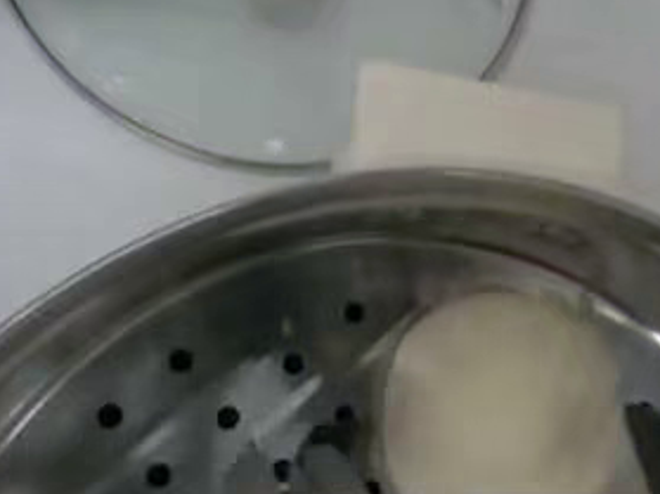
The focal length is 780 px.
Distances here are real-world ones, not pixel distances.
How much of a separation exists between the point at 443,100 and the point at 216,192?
8.30 inches

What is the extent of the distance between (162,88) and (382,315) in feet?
0.688

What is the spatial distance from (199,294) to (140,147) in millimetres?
176

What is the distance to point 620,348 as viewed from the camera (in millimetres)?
248

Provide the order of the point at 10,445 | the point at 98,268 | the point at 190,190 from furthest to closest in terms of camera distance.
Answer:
the point at 190,190
the point at 10,445
the point at 98,268

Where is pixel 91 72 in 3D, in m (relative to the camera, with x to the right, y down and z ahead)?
(-0.114, -0.085, 0.406)

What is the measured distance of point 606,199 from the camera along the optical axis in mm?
187

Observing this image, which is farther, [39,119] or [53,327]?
[39,119]

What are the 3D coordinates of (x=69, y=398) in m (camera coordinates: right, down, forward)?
(-0.073, 0.043, 0.238)

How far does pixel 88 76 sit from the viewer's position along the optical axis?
1.331 ft

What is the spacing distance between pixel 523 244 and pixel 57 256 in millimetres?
237

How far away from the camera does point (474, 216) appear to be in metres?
0.207

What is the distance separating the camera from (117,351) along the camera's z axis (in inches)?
9.51

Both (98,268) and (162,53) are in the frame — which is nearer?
(98,268)

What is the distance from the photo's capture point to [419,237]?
10.03 inches

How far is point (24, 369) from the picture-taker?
0.189 m

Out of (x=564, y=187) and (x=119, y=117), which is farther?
(x=119, y=117)

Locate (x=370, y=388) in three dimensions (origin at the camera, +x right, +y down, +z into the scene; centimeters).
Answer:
(1.4, 4.5, 24.9)

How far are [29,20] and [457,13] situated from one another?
0.705ft

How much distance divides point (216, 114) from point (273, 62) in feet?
0.132

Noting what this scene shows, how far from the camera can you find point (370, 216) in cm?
20.6

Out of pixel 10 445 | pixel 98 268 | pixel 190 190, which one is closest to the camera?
pixel 98 268

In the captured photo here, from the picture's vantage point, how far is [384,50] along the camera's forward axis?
0.418 m
